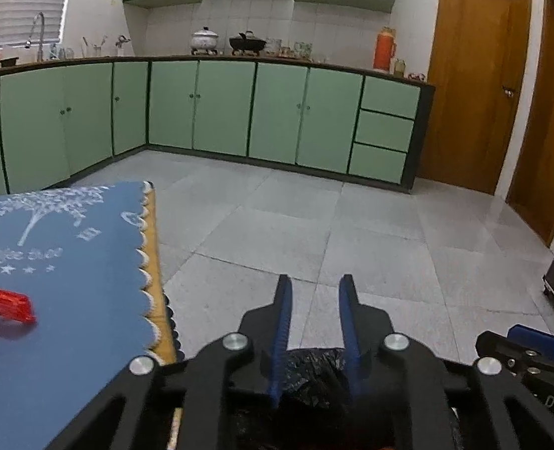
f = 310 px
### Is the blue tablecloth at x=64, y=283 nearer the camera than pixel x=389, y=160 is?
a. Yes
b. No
a.

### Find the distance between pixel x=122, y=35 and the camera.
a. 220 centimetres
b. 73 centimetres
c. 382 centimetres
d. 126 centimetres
a.

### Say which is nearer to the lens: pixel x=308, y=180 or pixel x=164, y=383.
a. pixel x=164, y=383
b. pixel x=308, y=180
a.

